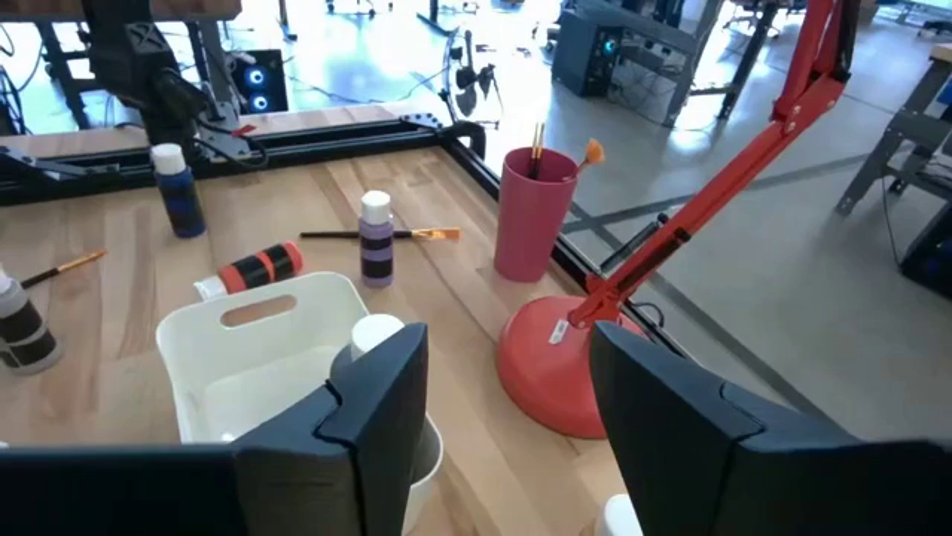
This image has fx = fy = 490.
How far must I translate sideways so my jaws align with the pink cup? Answer in a sentence.
=> With respect to the gripper tips, the lateral displacement of the pink cup is 4.6 cm to the right.
left or right of the gripper, the small purple bottle? Answer in a sentence.
=> The side of the gripper that the small purple bottle is on is the left.
How far must you still advance to be level with the pink cup? Answer in a sentence.
=> The remaining forward travel before the fingers are even with the pink cup is 36.5 cm.
